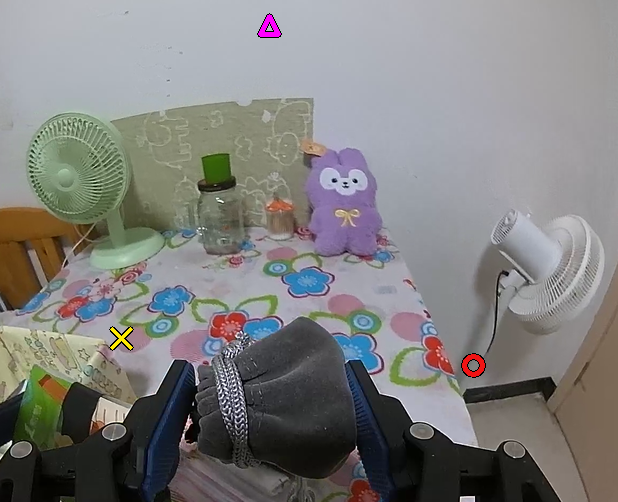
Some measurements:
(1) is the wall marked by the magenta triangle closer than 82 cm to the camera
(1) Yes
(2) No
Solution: (1) Yes
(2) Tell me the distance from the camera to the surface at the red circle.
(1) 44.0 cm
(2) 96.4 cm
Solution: (2) 96.4 cm
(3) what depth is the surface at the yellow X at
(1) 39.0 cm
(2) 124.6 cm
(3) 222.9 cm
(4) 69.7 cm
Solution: (1) 39.0 cm
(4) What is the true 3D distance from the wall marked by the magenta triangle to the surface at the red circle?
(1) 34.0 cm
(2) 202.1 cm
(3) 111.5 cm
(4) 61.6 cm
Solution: (3) 111.5 cm
